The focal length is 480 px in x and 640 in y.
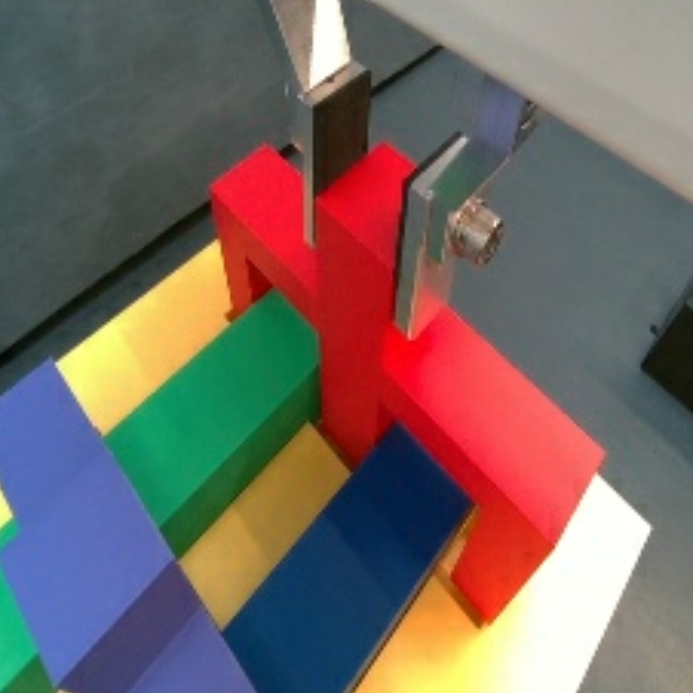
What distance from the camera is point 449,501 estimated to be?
0.566ft

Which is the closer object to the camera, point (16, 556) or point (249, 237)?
point (16, 556)

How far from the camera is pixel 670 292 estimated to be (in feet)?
1.14

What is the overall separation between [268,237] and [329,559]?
0.09 metres

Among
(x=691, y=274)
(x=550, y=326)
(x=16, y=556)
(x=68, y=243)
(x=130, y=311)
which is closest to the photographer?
(x=16, y=556)

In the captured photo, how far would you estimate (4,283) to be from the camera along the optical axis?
278 millimetres

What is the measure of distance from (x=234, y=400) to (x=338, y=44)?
10.6 cm

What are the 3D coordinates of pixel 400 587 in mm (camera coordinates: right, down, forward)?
(18, 60, 158)

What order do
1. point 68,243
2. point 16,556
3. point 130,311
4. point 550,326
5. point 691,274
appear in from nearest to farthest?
point 16,556 < point 130,311 < point 68,243 < point 550,326 < point 691,274

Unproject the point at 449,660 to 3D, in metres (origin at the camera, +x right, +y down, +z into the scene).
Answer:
(0.038, 0.088, 0.176)

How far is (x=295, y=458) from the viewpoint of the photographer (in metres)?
0.21

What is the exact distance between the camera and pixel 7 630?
147 millimetres

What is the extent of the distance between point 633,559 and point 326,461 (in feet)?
0.43

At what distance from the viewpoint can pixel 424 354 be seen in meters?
0.16

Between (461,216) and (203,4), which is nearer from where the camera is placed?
(461,216)

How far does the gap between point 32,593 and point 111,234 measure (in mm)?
241

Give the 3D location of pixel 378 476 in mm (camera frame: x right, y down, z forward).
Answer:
(12, 36, 175)

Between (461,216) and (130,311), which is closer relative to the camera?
(461,216)

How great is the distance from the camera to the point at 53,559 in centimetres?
10.8

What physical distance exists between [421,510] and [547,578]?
6.4cm

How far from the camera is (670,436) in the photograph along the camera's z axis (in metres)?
0.29

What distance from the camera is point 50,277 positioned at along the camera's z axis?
292mm

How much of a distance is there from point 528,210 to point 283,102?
0.666 ft
